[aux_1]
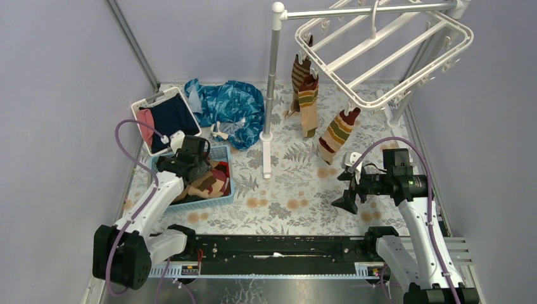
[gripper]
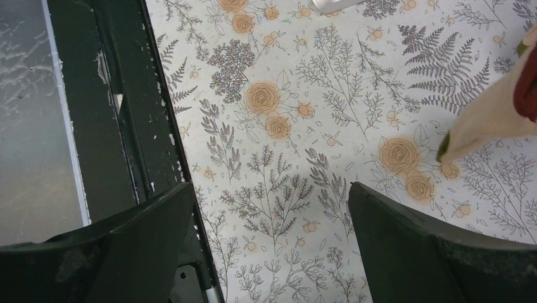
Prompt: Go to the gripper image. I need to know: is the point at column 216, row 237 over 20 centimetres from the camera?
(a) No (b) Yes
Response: b

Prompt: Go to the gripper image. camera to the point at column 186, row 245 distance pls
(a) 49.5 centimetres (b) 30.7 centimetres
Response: b

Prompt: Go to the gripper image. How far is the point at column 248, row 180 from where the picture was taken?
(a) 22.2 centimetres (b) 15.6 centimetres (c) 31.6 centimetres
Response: c

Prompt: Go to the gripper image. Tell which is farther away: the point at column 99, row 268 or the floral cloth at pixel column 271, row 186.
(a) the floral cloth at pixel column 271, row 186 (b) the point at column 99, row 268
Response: a

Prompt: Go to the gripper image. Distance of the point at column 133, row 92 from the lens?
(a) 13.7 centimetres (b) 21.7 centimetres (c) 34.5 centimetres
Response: c

